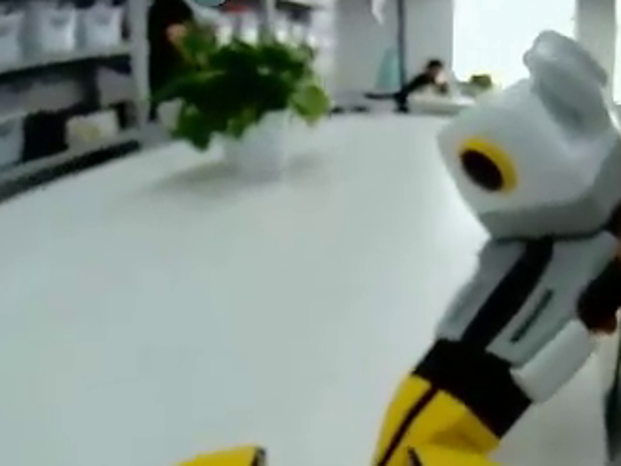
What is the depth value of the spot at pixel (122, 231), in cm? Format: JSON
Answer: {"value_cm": 57.0}
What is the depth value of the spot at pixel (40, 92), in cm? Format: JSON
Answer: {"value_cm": 208.7}
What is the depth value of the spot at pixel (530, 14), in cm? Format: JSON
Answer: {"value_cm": 383.9}
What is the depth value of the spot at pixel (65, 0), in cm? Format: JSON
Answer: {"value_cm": 195.6}
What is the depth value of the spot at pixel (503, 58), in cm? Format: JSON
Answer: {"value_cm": 416.6}
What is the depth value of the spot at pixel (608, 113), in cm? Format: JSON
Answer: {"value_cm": 12.6}
